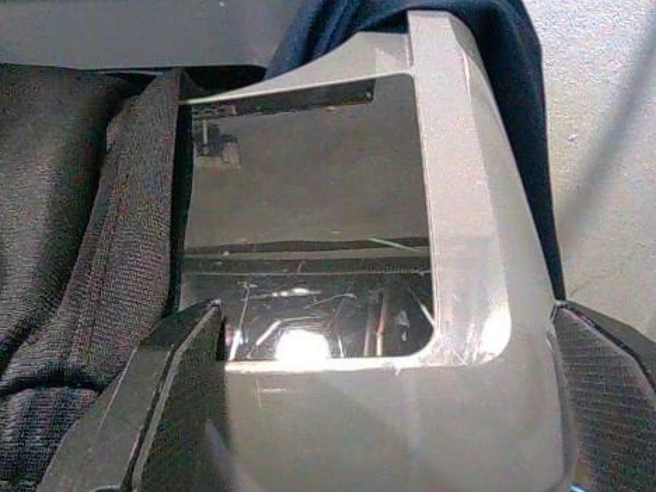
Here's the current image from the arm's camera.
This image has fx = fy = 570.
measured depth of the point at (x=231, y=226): 125 millimeters
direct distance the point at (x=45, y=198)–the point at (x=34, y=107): 35 millimeters
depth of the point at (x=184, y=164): 141 millimeters
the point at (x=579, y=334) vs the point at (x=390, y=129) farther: The point at (x=390, y=129)
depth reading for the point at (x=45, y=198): 122 millimeters
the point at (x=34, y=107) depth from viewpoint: 143 millimeters
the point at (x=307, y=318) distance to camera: 108 millimeters
